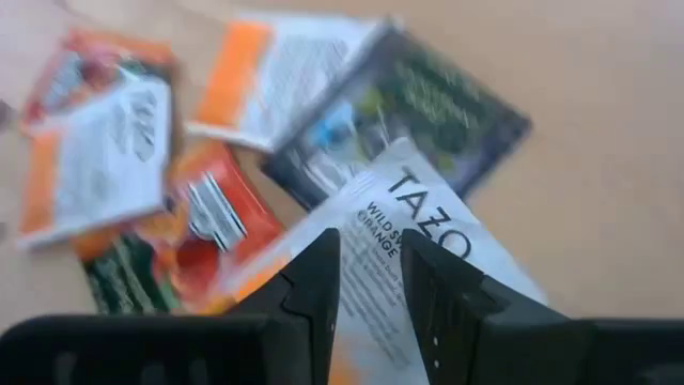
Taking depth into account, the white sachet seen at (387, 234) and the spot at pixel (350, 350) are 4.0 centimeters apart.
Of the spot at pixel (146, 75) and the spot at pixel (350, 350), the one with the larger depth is the spot at pixel (146, 75).
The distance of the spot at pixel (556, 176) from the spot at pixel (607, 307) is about 4.3 centimeters.
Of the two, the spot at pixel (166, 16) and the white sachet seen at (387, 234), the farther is the spot at pixel (166, 16).
